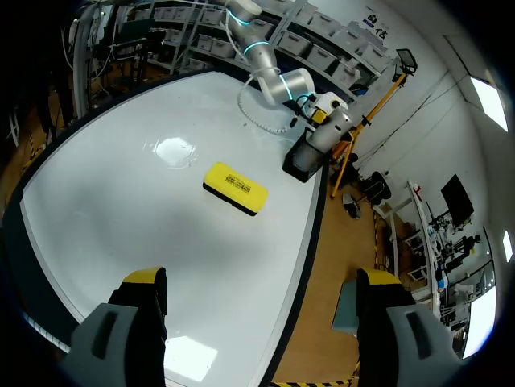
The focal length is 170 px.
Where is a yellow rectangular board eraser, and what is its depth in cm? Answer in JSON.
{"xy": [224, 181], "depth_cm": 27.5}
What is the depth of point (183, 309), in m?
0.17
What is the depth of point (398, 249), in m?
1.95
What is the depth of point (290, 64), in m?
1.69
